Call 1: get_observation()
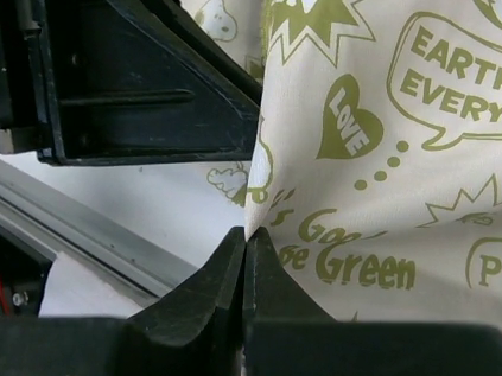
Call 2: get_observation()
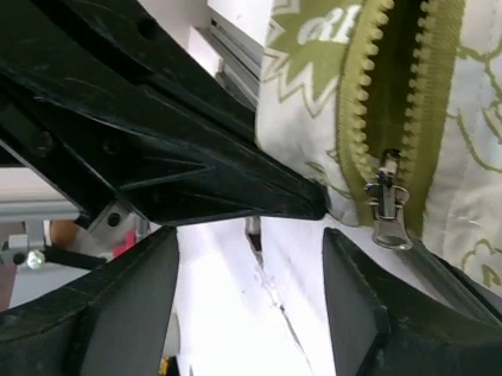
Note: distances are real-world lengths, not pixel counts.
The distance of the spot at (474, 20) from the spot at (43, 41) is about 12 cm.
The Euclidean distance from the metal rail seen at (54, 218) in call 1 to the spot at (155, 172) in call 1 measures 12 cm.
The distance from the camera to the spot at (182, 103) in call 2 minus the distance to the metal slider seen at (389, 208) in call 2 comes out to 3 cm.
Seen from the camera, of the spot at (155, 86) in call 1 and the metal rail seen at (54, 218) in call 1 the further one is the metal rail seen at (54, 218) in call 1.
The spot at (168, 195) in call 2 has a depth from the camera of 19 cm.
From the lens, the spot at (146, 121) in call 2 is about 15 cm away.
